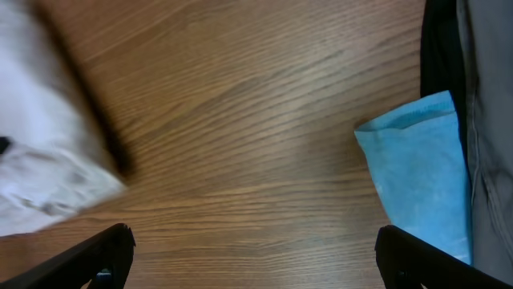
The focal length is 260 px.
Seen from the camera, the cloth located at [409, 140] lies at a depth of 241 mm.
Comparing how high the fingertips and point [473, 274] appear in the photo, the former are higher.
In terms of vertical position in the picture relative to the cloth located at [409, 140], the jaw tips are further down.
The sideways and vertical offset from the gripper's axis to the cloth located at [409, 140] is 144 mm right and 26 mm down.
